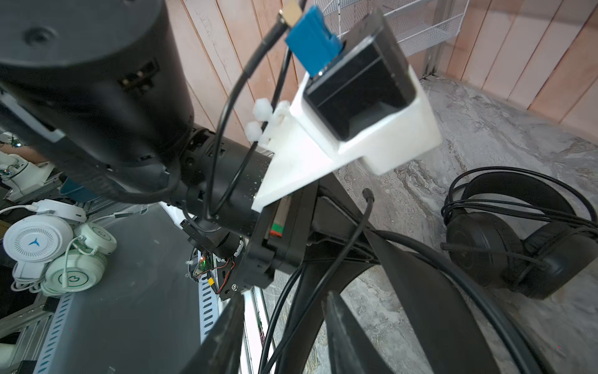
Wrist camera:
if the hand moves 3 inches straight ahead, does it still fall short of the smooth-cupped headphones yes
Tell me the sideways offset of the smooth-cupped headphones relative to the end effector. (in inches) right by 11.8
